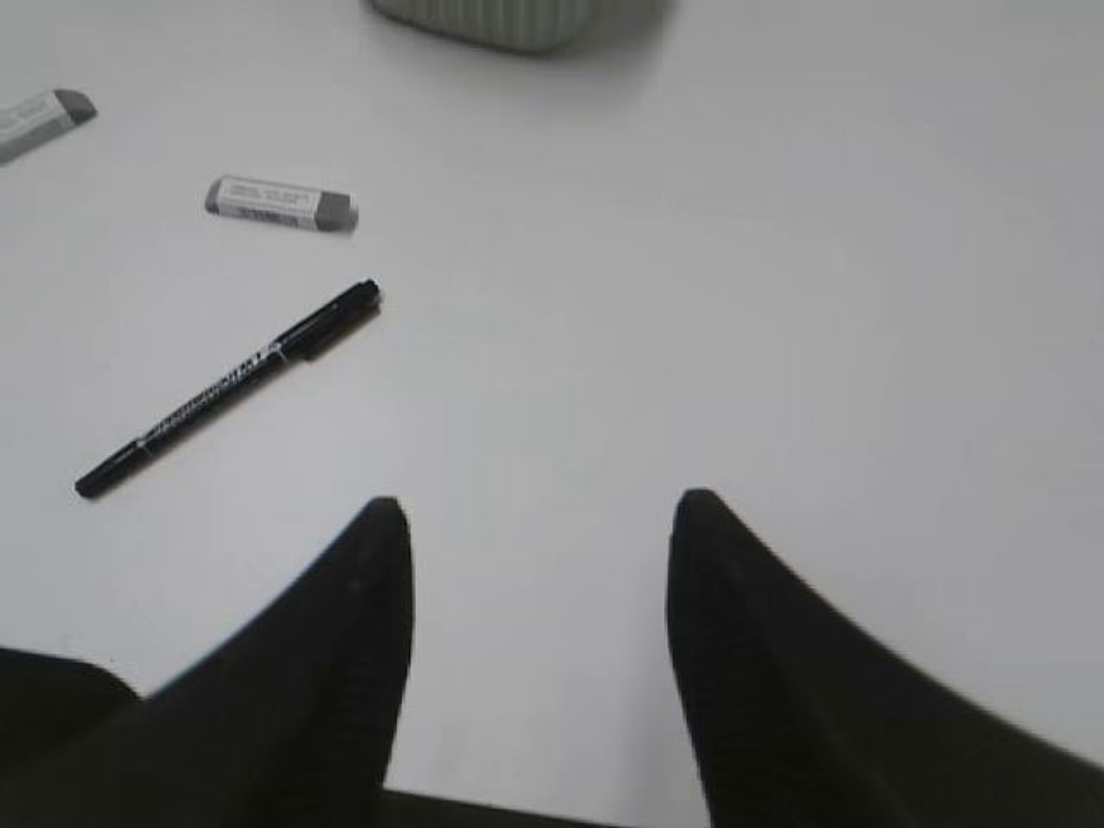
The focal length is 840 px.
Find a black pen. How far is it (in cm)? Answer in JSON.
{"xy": [301, 344], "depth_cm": 34.9}
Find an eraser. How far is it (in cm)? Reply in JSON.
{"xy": [288, 206], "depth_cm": 37.4}
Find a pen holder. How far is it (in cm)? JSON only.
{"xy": [530, 26], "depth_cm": 40.4}
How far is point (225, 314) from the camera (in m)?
0.36
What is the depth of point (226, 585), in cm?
31.7
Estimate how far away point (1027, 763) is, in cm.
6.1
